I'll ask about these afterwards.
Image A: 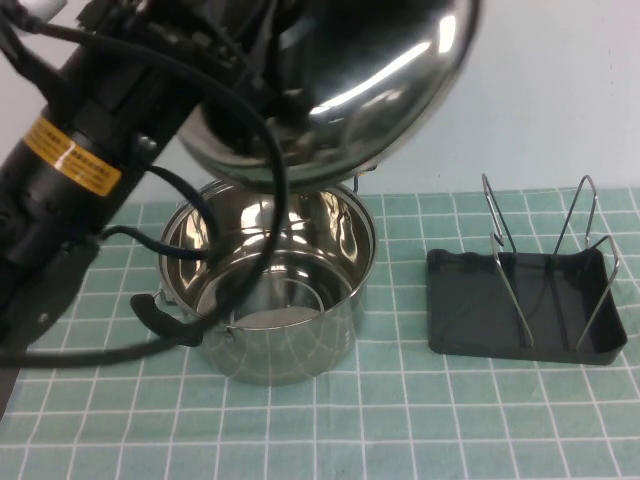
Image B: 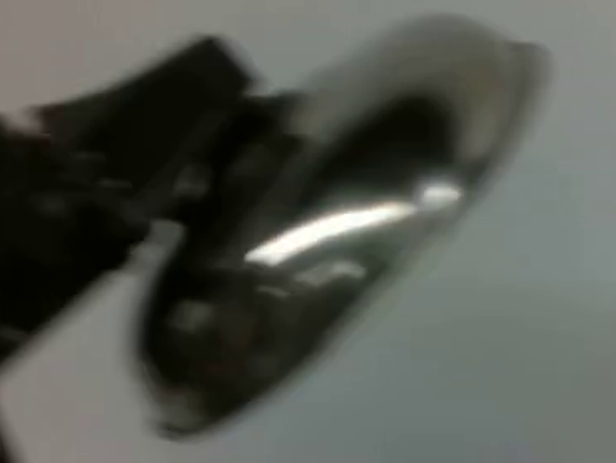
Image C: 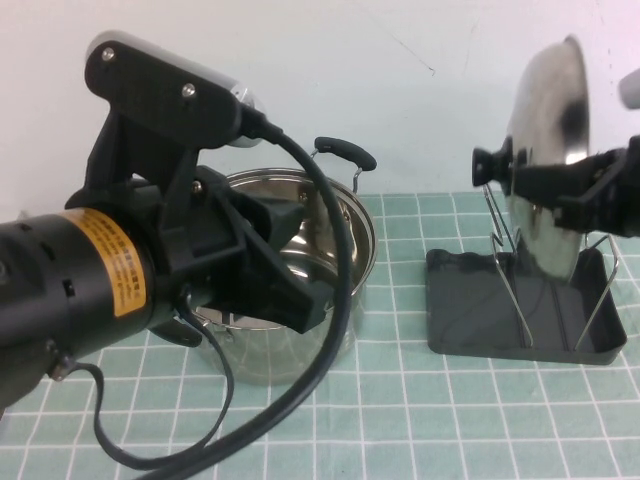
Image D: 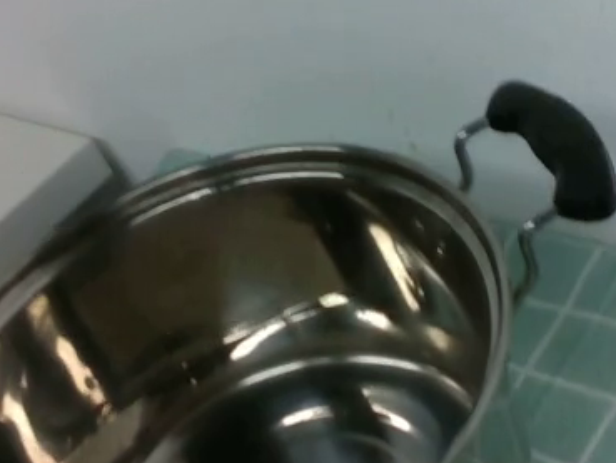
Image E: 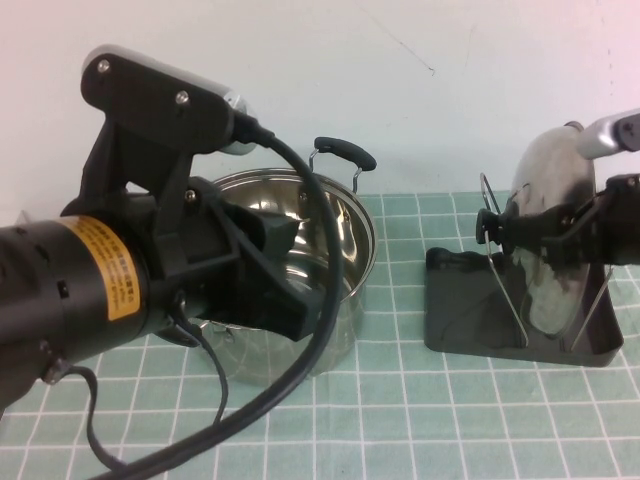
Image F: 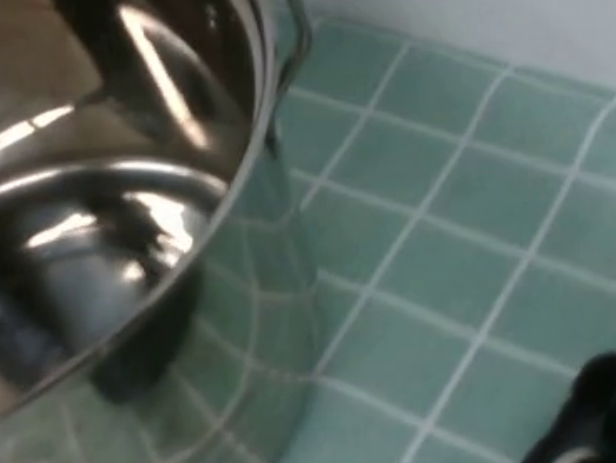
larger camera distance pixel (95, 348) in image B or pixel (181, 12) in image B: Pixel (95, 348) in image B
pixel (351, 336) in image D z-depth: 47.3 cm
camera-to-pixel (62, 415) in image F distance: 23.9 cm
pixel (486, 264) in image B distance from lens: 66.5 cm
